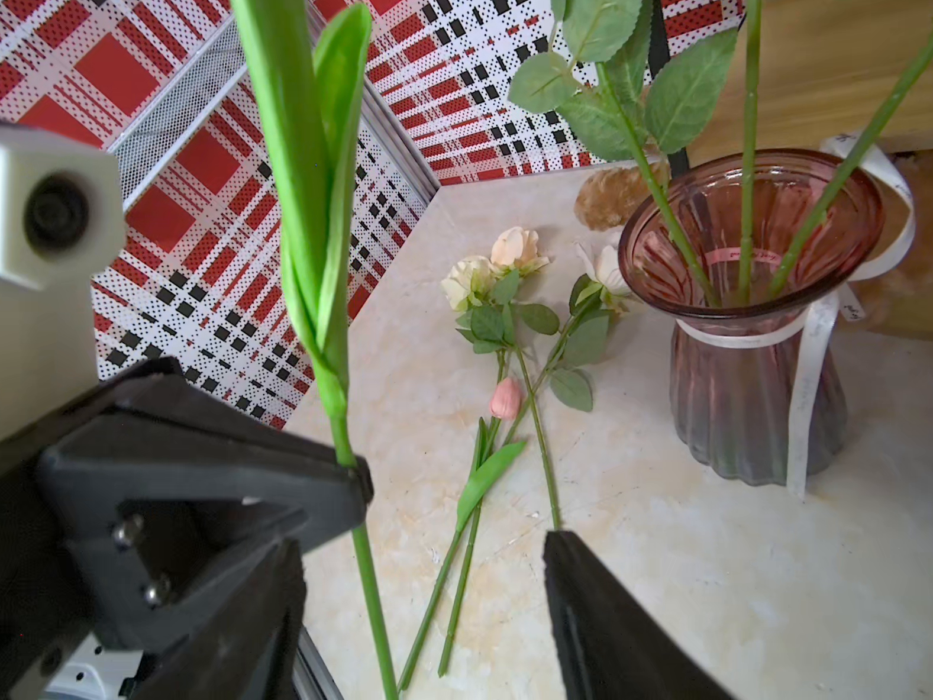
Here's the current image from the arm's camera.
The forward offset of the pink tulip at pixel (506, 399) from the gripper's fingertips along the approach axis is 309 mm.
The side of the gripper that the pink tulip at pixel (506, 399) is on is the right.
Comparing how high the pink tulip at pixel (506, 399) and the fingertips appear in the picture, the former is higher.
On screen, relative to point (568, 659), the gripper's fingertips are higher.
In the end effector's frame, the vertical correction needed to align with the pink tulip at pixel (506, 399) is 167 mm down.
